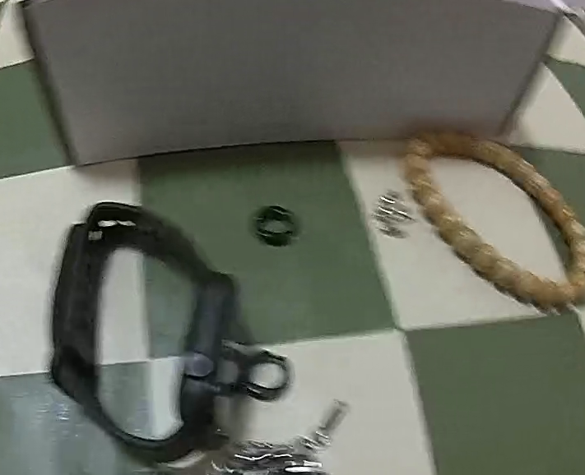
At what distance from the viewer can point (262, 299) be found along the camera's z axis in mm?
151

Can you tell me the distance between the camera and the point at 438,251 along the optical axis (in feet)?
0.560

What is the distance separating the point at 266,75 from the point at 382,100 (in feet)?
0.147

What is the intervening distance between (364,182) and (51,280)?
0.113 metres

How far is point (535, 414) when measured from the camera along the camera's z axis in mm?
142

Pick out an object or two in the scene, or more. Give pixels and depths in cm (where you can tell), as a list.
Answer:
- black ring [274,224]
- open white box [290,68]: 16.0 cm
- black watch [142,331]: 14.0 cm
- wooden bead bracelet [422,191]

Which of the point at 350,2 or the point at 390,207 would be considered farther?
the point at 390,207

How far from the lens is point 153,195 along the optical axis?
16.9 centimetres

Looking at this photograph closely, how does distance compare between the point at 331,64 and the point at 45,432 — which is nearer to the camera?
the point at 45,432

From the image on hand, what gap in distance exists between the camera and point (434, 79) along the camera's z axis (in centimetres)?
17.4

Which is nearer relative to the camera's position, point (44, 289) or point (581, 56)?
point (44, 289)

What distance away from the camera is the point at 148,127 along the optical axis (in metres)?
0.169

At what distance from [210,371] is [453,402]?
0.255 feet

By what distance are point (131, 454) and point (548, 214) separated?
17.8 cm

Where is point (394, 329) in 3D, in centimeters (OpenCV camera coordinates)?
(3.2, 2.7, 15.1)

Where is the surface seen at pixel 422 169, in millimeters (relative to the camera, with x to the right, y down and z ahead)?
(48, -27, 184)

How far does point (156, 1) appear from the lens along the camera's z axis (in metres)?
0.129

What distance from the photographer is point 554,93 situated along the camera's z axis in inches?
9.69
